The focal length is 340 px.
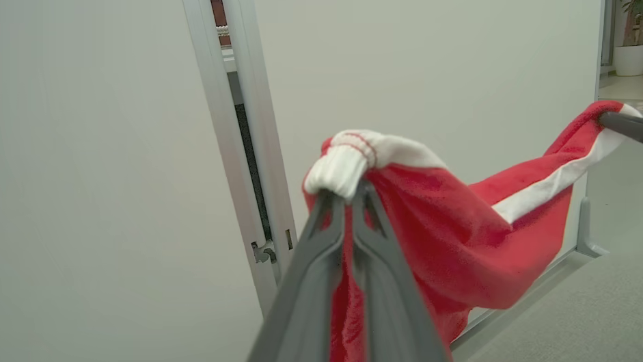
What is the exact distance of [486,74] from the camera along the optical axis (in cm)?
67.3

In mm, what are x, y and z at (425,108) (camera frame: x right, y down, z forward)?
(194, -135, 609)

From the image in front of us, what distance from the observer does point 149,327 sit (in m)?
0.452

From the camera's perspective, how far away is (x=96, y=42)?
36.8 centimetres

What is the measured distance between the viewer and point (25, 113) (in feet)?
1.145

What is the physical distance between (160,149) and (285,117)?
0.172m

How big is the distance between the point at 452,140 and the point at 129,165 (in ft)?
1.837

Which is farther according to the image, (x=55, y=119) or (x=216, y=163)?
(x=216, y=163)

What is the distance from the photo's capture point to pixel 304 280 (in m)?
0.071

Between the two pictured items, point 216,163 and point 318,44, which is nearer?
point 216,163

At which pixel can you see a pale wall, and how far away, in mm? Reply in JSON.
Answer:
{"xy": [36, 140], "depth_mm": 357}

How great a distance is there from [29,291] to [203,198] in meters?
0.213

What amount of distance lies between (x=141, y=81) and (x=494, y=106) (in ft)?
2.184

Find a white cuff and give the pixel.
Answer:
(344, 164)

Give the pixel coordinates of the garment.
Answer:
(446,237)

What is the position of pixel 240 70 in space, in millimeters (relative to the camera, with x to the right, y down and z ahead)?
(-109, -150, 454)

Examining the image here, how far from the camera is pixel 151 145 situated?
41.2 cm

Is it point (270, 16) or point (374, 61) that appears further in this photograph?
point (374, 61)

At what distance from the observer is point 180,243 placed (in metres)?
0.451

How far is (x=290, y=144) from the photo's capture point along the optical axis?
49.8 cm
